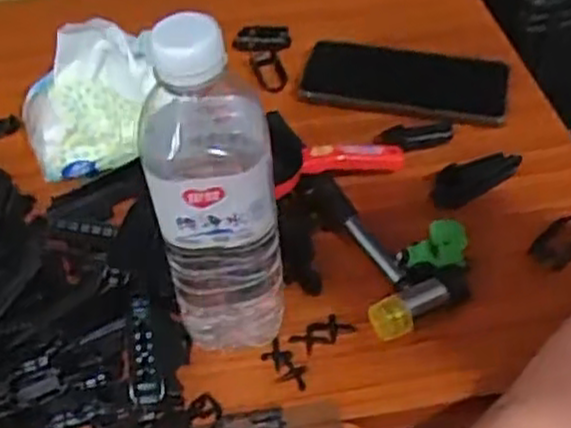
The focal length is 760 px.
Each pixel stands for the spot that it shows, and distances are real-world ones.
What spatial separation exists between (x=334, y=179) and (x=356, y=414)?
17.8 cm

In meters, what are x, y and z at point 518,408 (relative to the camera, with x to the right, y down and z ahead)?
(0.113, 0.094, 0.377)

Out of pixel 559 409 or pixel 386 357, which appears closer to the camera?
pixel 559 409

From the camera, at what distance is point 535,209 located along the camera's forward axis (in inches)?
21.27

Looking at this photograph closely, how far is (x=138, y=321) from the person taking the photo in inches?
18.11

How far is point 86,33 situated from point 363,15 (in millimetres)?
309

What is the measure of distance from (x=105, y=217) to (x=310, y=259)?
15.0 cm

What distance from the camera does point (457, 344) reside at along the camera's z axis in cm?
46.6

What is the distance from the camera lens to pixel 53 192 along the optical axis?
21.77 inches

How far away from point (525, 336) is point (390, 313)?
0.271ft

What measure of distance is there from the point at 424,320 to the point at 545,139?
0.662 feet

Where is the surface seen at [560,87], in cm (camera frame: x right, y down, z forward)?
(52.1, -24.0, 147.6)

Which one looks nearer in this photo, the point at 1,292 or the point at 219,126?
the point at 219,126

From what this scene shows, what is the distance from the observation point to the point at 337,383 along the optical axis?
1.475ft

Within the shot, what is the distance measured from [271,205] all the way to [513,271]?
0.204 m

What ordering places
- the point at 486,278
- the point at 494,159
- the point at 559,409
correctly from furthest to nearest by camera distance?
the point at 494,159
the point at 486,278
the point at 559,409

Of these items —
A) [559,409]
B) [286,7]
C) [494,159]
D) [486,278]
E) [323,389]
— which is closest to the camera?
[559,409]

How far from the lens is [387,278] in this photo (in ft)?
1.626

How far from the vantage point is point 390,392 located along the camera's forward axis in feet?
1.461

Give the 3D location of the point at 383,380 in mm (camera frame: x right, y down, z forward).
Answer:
(57, 98, 451)

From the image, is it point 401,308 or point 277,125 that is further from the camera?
point 277,125

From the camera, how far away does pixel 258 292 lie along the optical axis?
0.431 metres

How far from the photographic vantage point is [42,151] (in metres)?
0.565
